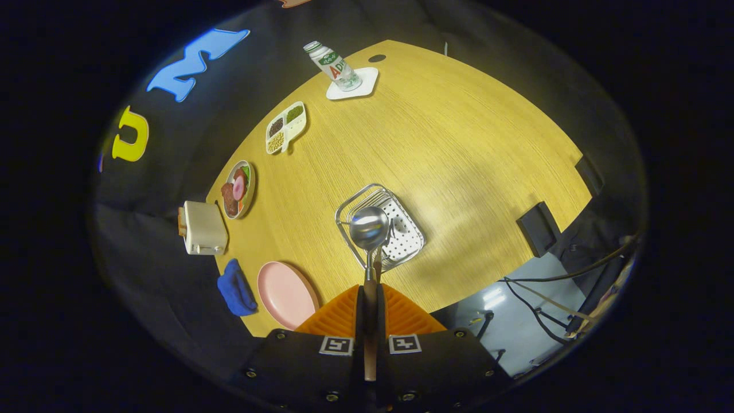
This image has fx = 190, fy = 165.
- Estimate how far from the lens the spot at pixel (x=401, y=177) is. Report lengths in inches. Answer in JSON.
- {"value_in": 12.3}
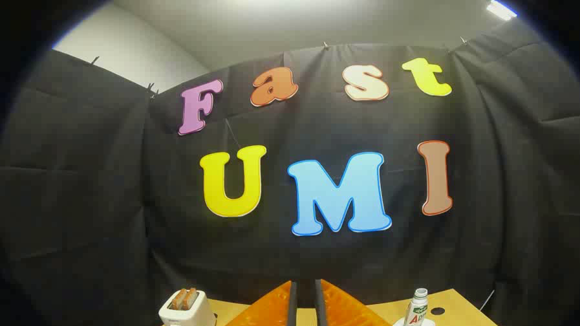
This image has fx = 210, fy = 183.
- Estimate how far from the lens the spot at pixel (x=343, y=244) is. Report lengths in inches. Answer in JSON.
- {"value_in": 27.9}
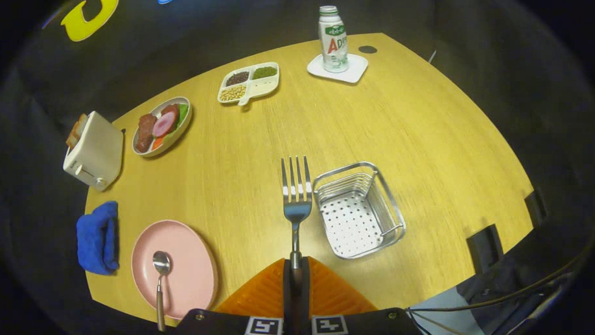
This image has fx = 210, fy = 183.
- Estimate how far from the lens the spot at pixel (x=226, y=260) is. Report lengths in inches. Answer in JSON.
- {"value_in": 11.0}
